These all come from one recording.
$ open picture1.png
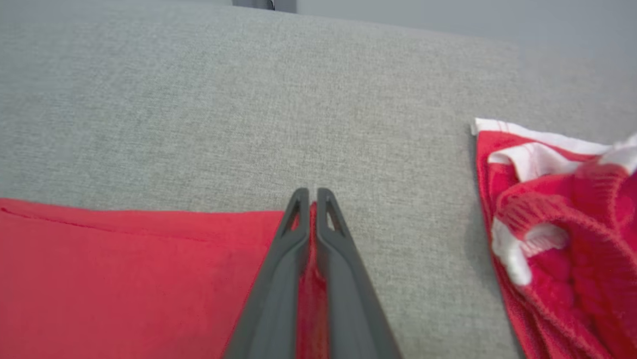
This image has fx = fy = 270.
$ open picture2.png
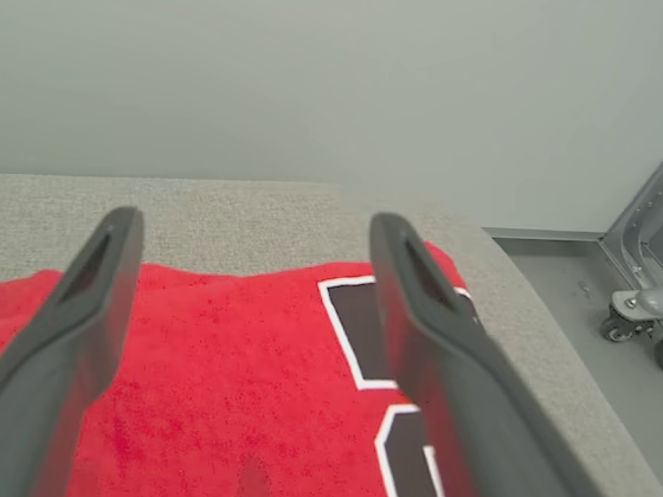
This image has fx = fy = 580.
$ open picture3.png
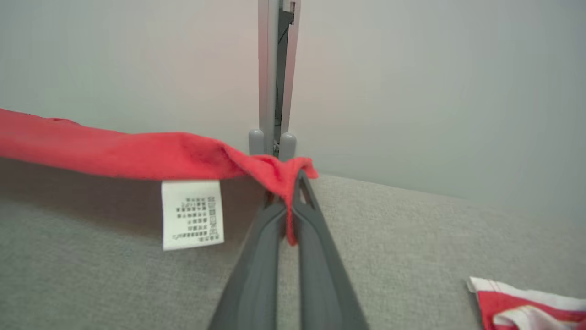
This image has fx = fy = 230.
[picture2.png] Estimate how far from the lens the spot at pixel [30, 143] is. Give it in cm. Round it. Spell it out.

fifty-eight centimetres

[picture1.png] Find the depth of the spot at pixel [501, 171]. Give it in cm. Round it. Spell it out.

fourteen centimetres

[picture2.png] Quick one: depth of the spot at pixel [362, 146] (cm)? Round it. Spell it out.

sixty-nine centimetres

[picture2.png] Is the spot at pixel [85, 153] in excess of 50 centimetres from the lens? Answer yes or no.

yes

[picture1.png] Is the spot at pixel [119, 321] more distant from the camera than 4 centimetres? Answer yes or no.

yes

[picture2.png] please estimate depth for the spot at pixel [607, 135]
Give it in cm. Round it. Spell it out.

seventy-seven centimetres

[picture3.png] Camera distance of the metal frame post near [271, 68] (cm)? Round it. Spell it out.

forty-five centimetres

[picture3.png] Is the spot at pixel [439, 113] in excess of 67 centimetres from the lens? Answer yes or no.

no

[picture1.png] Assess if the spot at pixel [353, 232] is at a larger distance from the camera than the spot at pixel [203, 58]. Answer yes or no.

no

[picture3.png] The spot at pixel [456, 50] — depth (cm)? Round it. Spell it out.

thirty-seven centimetres

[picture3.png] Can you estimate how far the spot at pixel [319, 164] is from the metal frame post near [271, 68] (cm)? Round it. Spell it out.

twenty-five centimetres

